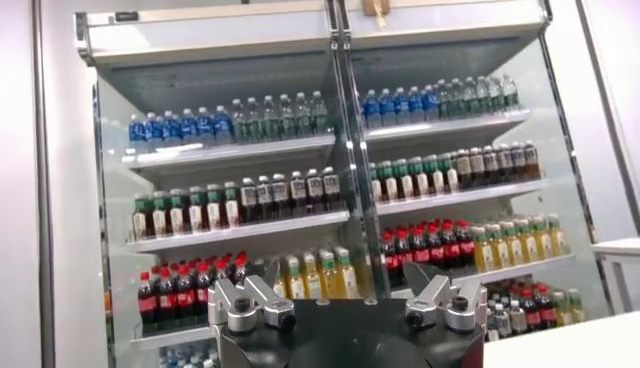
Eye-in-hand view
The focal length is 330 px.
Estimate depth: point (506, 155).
Close to 154.0 cm.
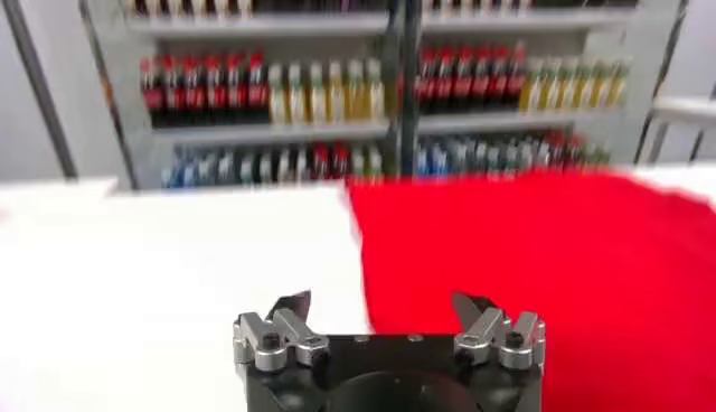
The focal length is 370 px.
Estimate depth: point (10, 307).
Close to 32.0 cm.
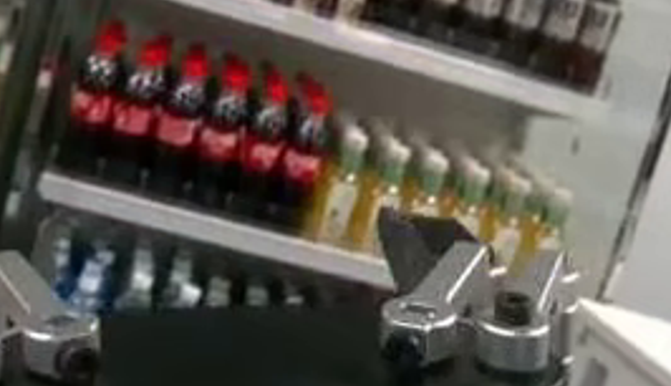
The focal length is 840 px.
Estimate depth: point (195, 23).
Close to 152.1 cm.
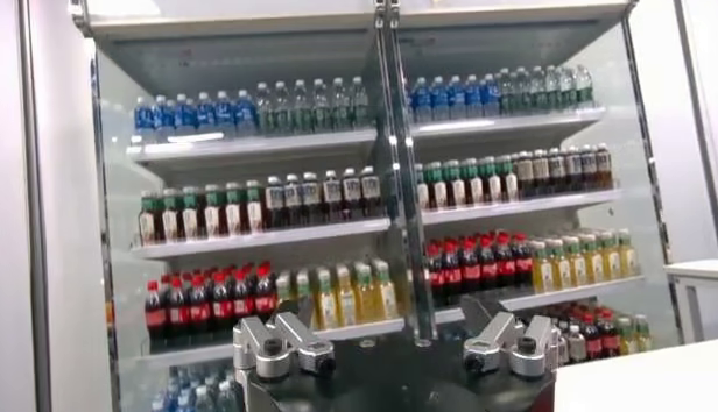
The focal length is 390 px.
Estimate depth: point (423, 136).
Close to 146.8 cm.
